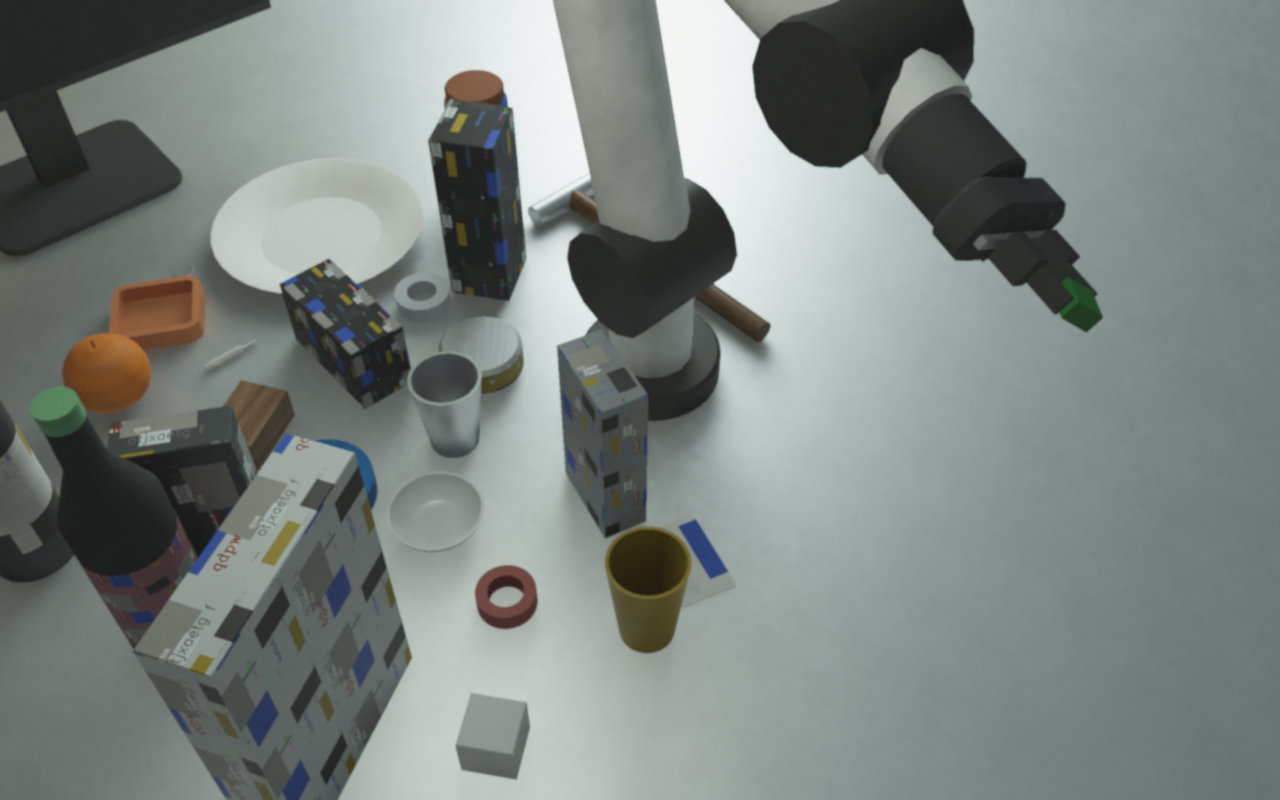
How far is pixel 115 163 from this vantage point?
1.431 m

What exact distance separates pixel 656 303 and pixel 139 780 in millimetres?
574

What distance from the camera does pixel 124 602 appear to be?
2.960 ft

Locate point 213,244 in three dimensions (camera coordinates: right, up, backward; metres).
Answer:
(-0.475, 0.173, -1.314)

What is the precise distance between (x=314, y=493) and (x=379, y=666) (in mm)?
220

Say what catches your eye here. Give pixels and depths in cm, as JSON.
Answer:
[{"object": "box", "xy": [479, 198], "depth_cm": 118.7}, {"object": "bottle", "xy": [113, 517], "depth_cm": 84.2}]

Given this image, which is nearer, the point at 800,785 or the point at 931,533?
the point at 800,785

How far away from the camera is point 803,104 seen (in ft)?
2.718

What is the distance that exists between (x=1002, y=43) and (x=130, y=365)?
1201 mm

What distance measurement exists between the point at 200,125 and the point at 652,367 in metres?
0.737

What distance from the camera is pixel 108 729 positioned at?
3.134 ft

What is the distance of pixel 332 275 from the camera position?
119.6 cm

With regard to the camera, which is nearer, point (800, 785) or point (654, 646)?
point (800, 785)

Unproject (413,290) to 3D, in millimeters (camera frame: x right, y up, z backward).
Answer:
(-247, 119, -1286)

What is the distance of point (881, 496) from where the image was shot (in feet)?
3.657

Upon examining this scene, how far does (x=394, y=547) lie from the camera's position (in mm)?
1074

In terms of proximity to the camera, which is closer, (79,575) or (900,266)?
(79,575)

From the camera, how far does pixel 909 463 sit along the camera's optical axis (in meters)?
1.141
